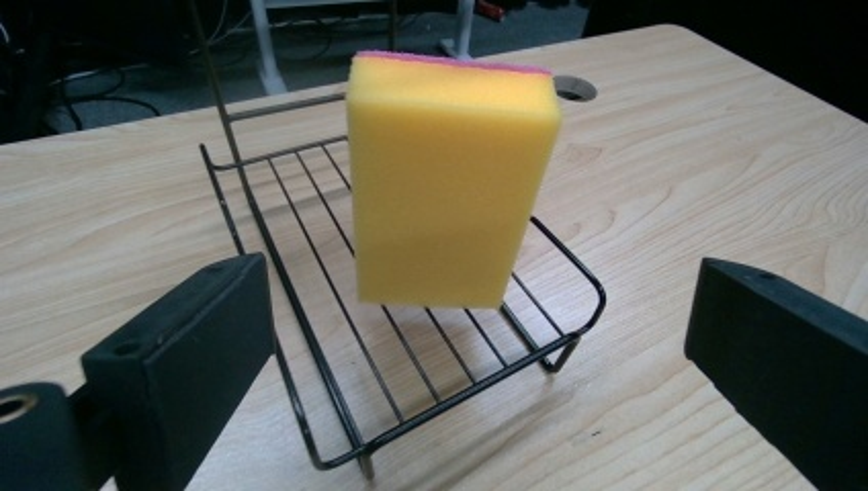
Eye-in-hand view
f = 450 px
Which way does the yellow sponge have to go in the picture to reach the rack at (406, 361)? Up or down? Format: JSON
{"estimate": "down"}
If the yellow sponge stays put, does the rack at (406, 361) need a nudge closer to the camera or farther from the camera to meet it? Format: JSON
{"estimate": "closer"}
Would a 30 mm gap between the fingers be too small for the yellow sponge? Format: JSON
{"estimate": true}
